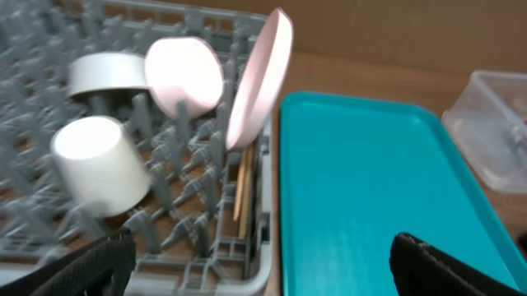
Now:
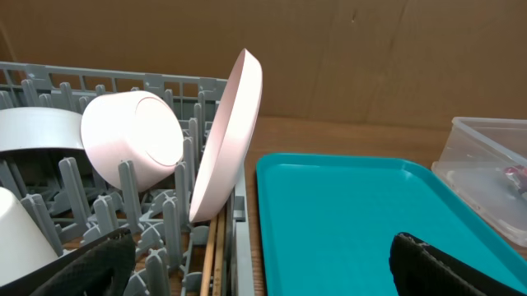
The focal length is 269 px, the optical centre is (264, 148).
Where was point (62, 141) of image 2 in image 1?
[132, 81]
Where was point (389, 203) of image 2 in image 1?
[393, 146]
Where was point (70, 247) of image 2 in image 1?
[142, 159]
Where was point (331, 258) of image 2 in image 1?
[332, 184]
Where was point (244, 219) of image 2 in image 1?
[268, 151]
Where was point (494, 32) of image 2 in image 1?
out of view
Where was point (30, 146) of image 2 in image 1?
[114, 86]
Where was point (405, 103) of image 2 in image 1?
[438, 46]
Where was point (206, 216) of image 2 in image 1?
[240, 147]
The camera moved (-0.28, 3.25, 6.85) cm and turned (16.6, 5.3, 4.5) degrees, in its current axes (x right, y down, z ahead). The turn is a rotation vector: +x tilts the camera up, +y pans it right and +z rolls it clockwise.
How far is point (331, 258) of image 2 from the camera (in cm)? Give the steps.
Same point in image 1: (332, 184)
Lens distortion: small
With the camera's turn undone = (332, 184) rotated by (-16.6, -5.3, -4.5) degrees = (316, 262)
Disparity in x = 316 − 331 = -15 px
Pixels from centre = 316 − 264 = 52 px
Depth = (focal length × move right − pixels from centre × move ahead) ÷ disparity = (269 × (-0.28) − 52 × 6.85) ÷ (-15) = (-75.32 − 356.2) ÷ (-15) = -431.52 ÷ (-15) = 28.8 cm
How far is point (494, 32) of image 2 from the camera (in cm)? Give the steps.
Same point in image 1: out of view, so can't triangulate
Depth ≈ 55.9 cm
